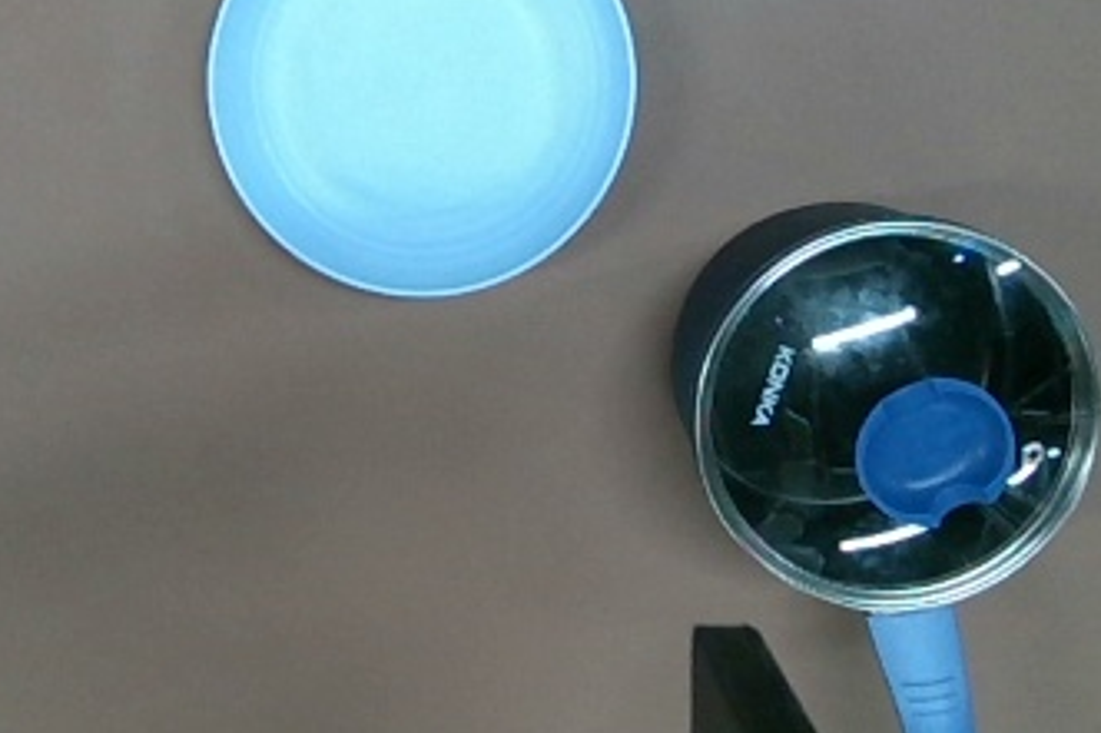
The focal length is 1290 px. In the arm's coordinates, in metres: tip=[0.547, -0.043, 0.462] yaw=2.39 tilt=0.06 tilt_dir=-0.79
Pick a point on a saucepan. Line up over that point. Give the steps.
Saucepan: pixel (893, 399)
Going straight down, the gripper lands at: (425, 202)
Offset right in the picture ≈ 0.192 m
Offset up in the picture ≈ -0.069 m
Picture right, in the arm's axes = (cos(yaw), sin(yaw)) = (cos(2.39), sin(2.39)) = (-0.731, 0.683)
Picture up, in the arm's axes = (-sin(yaw), cos(yaw)) = (-0.683, -0.731)
Move = offset right · picture right + offset up · picture up = 0.192 · (-0.731, 0.683) + (-0.069) · (-0.683, -0.731) = (-0.093, 0.182) m
Target = tip + move = (0.547, -0.043) + (-0.093, 0.182) = (0.454, 0.139) m
Distance to move = √((-0.093)² + 0.182²) = 0.204 m
Lined up before moving (within 0.02 m)? 0.204 ≥ 0.02, so no
